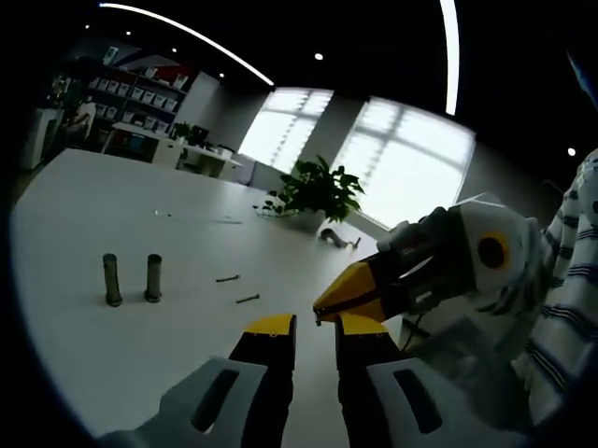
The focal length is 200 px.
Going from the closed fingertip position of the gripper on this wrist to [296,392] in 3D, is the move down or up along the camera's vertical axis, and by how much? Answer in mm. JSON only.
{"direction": "down", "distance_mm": 137}

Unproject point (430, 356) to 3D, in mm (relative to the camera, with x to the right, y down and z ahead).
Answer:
(213, 230, 254)

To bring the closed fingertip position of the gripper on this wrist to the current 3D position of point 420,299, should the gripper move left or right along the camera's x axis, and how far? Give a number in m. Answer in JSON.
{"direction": "right", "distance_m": 0.082}

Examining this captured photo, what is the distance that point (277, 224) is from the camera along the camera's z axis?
0.82 meters

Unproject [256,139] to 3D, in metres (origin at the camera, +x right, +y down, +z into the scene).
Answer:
(-1.165, -1.868, 3.719)

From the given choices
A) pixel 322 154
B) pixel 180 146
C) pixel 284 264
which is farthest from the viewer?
pixel 322 154

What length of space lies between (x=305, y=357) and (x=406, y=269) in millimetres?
204

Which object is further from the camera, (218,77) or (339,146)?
(218,77)

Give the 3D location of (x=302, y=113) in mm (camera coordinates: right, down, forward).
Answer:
(-185, -2134, 3208)

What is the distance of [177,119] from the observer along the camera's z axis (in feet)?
11.32

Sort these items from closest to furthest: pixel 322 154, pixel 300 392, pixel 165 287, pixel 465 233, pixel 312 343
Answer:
pixel 465 233, pixel 300 392, pixel 165 287, pixel 312 343, pixel 322 154

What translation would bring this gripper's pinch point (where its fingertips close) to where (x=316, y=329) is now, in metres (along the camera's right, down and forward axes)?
(0.003, 0.117, 0.201)

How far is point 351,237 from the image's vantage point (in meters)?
1.38

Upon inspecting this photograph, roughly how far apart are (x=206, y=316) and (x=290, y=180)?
2.518 ft

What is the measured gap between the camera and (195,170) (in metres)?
3.41

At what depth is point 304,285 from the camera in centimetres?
45.0

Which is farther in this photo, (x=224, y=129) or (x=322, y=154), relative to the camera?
(x=224, y=129)

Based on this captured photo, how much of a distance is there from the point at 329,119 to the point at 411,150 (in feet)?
4.51

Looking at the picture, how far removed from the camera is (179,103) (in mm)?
3221

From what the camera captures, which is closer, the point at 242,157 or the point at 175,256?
the point at 175,256

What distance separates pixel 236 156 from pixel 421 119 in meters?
3.60

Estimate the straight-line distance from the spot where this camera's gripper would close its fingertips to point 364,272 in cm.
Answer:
4.6

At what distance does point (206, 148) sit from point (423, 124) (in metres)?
3.58

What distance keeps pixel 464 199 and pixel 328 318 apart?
2567mm

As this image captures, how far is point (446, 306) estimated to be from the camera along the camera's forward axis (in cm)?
186.0

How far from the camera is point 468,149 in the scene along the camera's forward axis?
184.4 centimetres

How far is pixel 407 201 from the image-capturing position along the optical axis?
7.513 feet
